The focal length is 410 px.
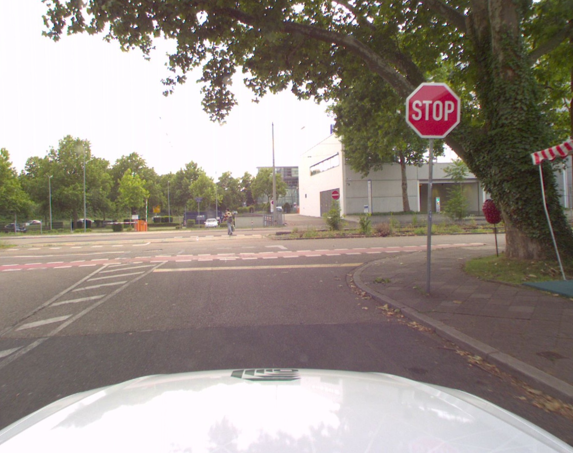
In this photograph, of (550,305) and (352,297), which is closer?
(550,305)

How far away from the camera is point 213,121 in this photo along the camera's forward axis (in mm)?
12911

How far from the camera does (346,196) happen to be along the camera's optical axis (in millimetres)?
46188

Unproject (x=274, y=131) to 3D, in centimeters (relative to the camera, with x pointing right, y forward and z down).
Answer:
(-119, 3872, -884)

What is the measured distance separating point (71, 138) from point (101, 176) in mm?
8677

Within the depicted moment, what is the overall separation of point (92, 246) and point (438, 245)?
16006mm

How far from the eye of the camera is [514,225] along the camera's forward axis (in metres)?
9.04

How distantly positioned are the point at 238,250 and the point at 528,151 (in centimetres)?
1042

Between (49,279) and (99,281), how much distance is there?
1627mm

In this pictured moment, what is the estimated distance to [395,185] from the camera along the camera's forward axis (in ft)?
154

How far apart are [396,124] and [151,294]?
8592 millimetres

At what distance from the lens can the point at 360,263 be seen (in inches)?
471

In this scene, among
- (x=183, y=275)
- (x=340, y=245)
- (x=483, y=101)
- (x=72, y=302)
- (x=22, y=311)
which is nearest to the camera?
(x=22, y=311)

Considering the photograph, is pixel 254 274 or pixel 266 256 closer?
pixel 254 274

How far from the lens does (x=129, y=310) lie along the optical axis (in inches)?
249

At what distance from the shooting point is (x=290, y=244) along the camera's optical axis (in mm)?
17808

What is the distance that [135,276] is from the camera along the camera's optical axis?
9667mm

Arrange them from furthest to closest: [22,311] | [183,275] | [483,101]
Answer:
[183,275] > [483,101] > [22,311]

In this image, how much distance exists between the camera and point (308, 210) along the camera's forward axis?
63.3m

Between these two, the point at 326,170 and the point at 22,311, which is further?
the point at 326,170

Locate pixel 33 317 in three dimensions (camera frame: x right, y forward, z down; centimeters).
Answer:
(-379, 598, 134)

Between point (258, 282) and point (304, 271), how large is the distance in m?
1.80

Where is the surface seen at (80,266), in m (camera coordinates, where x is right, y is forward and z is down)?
(-6.29, 12.24, 1.19)
